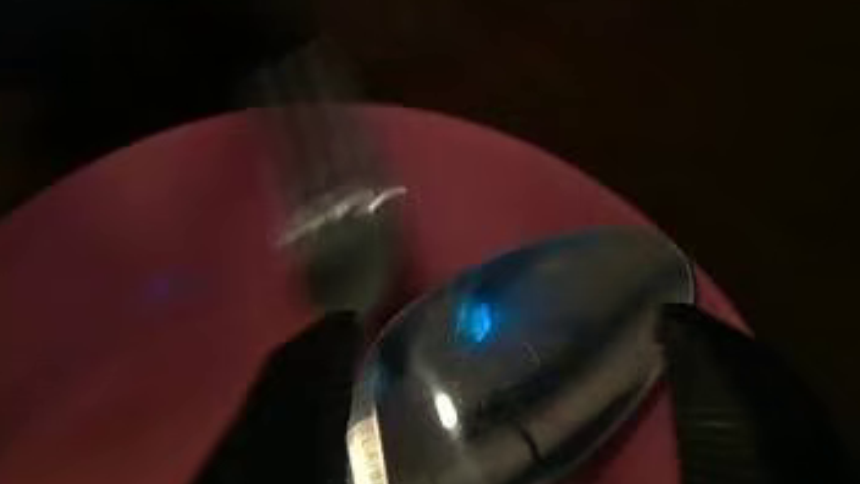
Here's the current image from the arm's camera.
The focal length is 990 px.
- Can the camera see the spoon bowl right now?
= Yes
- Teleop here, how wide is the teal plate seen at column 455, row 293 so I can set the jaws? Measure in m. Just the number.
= Not in frame
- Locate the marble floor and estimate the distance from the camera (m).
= Can't see any marble floor
